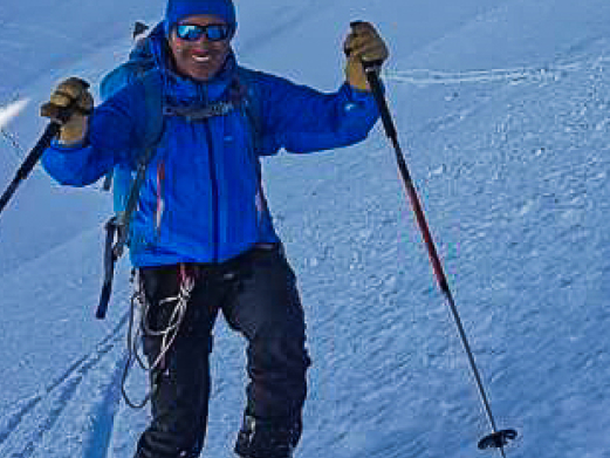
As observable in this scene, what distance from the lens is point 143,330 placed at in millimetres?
3696

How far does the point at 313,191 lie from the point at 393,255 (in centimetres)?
408

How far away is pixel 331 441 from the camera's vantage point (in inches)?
177

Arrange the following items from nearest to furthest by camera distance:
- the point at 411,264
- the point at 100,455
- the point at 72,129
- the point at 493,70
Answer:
the point at 72,129 → the point at 100,455 → the point at 411,264 → the point at 493,70

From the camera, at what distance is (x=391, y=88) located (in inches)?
592

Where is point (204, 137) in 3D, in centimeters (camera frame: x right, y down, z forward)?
(-33, -29, 369)

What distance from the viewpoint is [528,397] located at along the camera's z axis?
3.95 m

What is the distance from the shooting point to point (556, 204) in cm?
626

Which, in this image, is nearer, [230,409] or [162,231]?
[162,231]

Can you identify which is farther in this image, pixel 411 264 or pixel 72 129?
pixel 411 264

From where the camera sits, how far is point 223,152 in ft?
12.1

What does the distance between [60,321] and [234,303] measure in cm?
542

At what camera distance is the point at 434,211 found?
25.7ft

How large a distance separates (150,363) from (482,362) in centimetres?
147

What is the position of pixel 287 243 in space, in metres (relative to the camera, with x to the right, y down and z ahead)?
(-0.15, 0.11, 9.23)

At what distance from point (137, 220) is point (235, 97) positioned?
51cm

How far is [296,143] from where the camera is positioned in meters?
3.99

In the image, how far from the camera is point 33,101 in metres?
29.7

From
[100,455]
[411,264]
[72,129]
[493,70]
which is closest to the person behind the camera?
[72,129]

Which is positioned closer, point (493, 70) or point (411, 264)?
point (411, 264)

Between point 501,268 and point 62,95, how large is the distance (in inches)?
112

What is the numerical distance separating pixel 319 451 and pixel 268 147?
1.25 meters

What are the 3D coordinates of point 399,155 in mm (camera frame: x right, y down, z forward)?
(335, -264, 4093)
